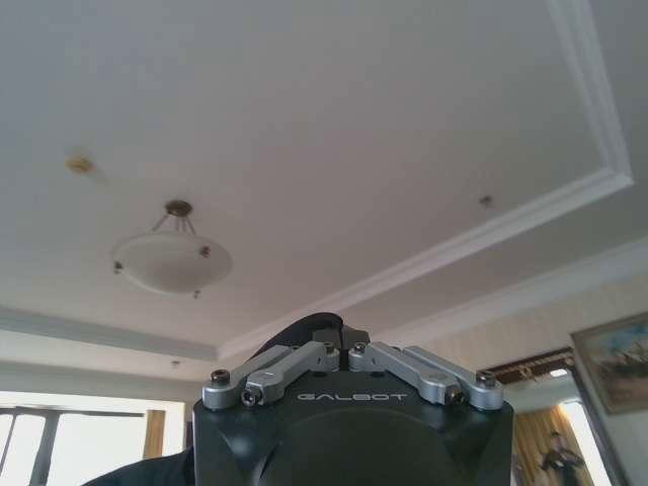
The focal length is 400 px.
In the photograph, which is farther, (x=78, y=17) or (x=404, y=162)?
(x=404, y=162)

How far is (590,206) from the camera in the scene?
96.80 inches

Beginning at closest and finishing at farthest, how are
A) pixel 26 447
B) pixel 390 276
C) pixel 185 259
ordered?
pixel 185 259 → pixel 390 276 → pixel 26 447

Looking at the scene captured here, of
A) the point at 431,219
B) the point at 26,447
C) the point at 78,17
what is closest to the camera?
the point at 78,17

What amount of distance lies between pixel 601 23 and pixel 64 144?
220.2cm

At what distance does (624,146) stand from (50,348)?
434.6 centimetres

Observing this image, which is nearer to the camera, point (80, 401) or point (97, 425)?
point (80, 401)

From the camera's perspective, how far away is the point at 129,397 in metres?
4.262

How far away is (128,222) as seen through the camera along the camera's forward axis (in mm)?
2254

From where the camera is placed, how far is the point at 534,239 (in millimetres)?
2736

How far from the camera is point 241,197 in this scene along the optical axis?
7.209 feet

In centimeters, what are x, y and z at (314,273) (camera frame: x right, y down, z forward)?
(-4.4, 21.5, 305.8)

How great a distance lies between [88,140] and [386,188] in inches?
59.27

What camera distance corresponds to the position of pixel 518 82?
174.1 cm

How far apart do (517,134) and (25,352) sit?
4.109 meters

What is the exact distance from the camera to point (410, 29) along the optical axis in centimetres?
147.5

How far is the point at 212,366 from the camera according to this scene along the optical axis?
433.4 cm

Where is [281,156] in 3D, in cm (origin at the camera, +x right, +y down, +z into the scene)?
(-18.9, -44.3, 196.4)

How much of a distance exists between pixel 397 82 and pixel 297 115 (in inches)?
17.81

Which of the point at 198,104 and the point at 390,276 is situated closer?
the point at 198,104

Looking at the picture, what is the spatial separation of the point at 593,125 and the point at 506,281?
1601mm

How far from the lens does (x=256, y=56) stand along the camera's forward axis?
4.926 ft

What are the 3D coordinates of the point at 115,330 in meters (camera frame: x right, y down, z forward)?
(-1.813, 0.752, 3.499)
